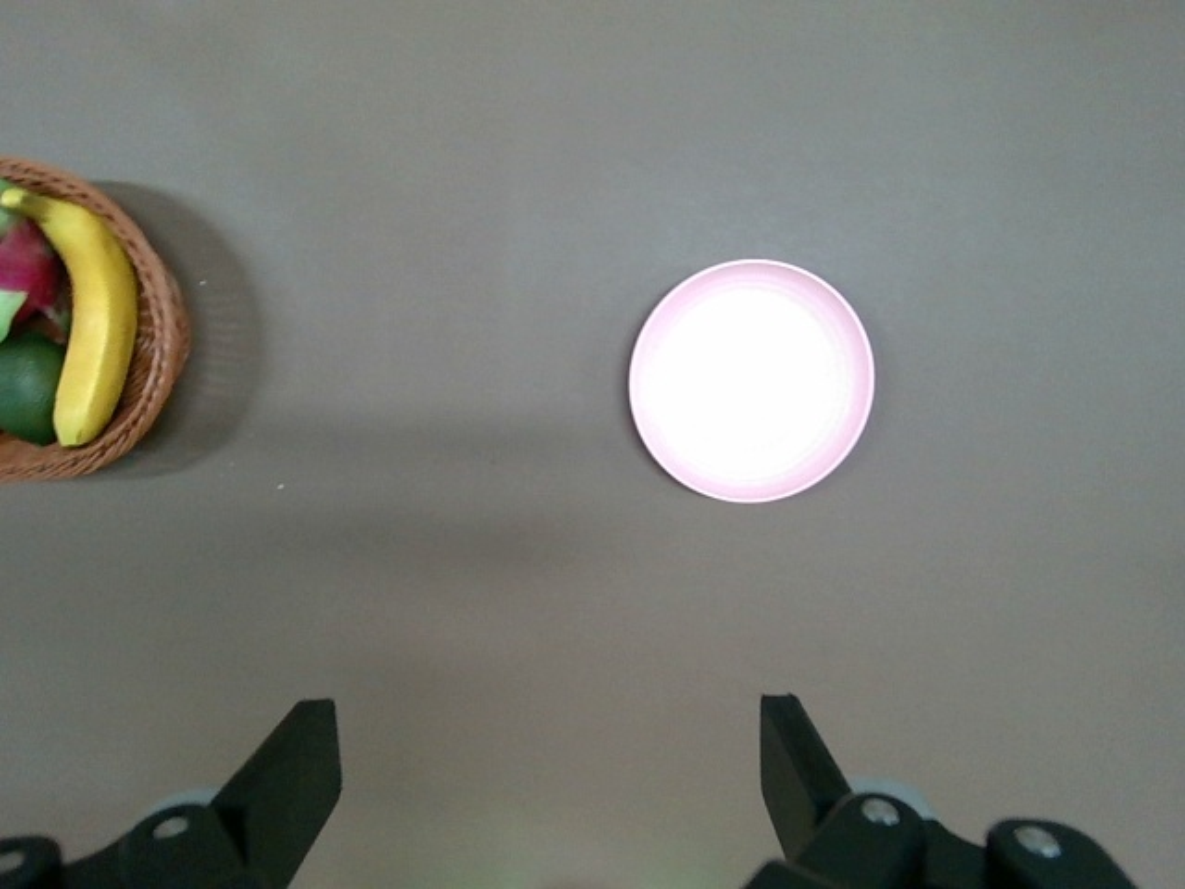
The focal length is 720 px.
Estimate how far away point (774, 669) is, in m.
0.638
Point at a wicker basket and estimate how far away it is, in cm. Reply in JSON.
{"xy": [162, 334], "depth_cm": 54.8}
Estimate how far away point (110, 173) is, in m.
0.592
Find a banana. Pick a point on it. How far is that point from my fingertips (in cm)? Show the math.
Where the fingertips would meet: at (549, 708), depth ≈ 16.4 cm
Banana: at (100, 273), depth ≈ 54.8 cm
Ahead = object depth − fingertip depth = 54.8 − 16.4 = 38.4 cm
Right of the fingertips ≈ -37.3 cm
Down from the fingertips ≈ -19.5 cm
Distance = √(ahead² + right² + down²) = √(38.4² + (-37.3)² + (-19.5)²) = 57.0 cm
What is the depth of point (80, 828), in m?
0.690
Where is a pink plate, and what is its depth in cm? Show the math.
Position in the image: (750, 369)
Edges: (630, 380), (873, 380)
Apparent span = 873 − 630 = 243 px
Actual span ≈ 19.7 cm
Depth = focal length × actual span / apparent span = 720 × 19.7 / 243 = 58.4 cm
